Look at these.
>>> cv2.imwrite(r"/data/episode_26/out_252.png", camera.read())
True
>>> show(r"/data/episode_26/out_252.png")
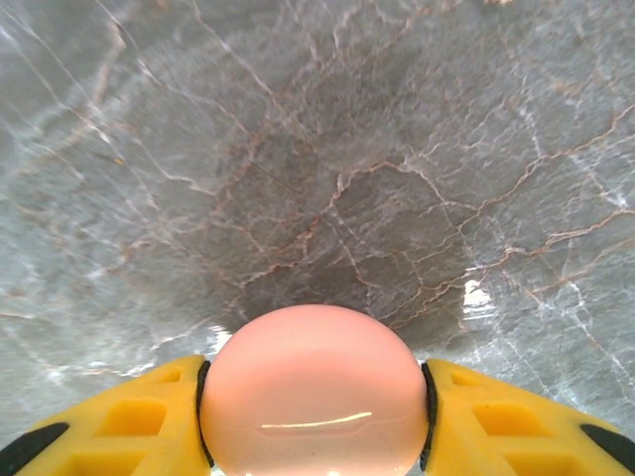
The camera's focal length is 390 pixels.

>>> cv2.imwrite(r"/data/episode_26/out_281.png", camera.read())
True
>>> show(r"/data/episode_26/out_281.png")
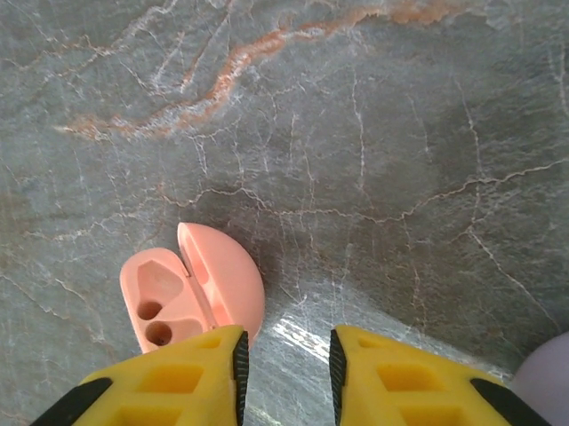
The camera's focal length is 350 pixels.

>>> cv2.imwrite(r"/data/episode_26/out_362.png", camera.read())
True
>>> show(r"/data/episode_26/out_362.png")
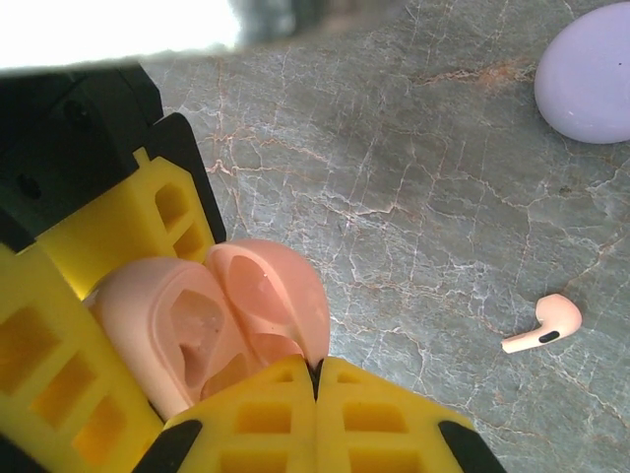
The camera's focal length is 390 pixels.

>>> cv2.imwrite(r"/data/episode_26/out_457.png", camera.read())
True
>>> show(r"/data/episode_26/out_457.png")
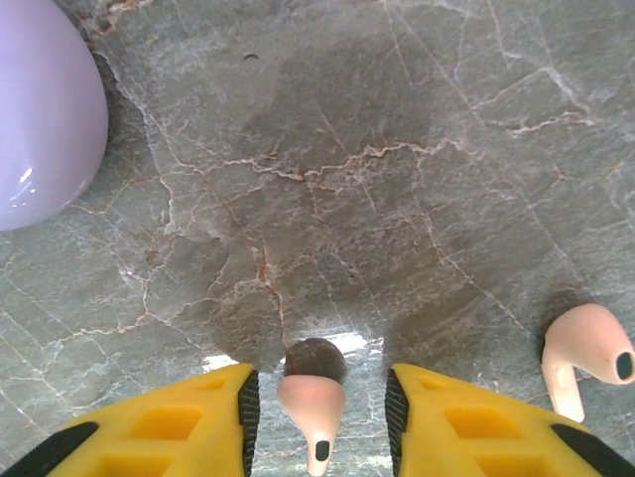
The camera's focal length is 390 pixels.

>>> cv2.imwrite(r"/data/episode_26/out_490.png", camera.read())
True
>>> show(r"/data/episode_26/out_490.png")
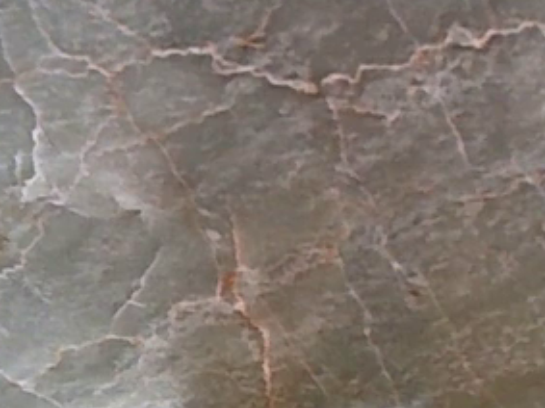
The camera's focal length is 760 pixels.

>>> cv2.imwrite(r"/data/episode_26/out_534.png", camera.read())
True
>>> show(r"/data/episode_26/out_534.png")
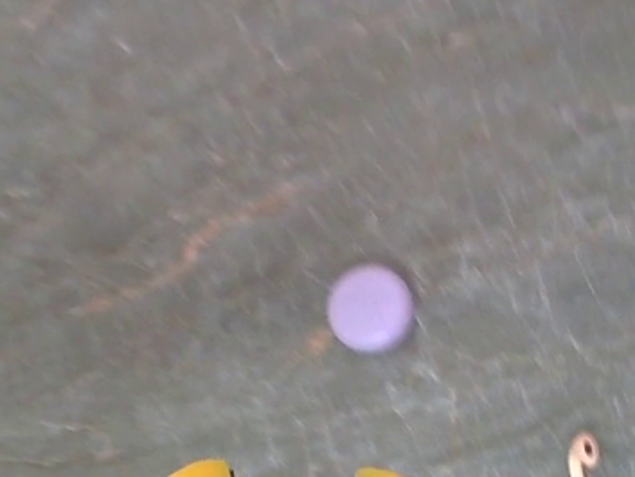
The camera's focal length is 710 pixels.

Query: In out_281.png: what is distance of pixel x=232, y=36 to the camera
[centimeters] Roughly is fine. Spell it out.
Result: eleven centimetres
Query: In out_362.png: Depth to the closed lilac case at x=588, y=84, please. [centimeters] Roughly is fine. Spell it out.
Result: fourteen centimetres
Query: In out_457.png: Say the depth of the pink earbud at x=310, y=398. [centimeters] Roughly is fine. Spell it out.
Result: nine centimetres
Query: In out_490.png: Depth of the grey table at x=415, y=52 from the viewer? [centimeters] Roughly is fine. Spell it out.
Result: seven centimetres
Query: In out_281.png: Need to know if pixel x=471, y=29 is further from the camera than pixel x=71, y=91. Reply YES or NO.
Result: NO
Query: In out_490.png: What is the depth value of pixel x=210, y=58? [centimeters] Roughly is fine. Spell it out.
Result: eight centimetres
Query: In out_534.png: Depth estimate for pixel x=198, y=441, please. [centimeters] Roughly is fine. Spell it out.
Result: forty-three centimetres
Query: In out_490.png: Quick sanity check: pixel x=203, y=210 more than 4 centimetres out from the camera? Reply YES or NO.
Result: YES
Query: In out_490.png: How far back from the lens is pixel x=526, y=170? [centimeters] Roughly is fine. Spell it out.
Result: eight centimetres
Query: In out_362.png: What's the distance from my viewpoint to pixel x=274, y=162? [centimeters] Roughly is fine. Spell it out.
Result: twenty-one centimetres
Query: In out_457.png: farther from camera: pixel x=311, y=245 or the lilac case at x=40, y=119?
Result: pixel x=311, y=245
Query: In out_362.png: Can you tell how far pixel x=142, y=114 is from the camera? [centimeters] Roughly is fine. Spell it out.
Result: eight centimetres
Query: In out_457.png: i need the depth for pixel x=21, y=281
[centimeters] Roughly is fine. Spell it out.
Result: ten centimetres
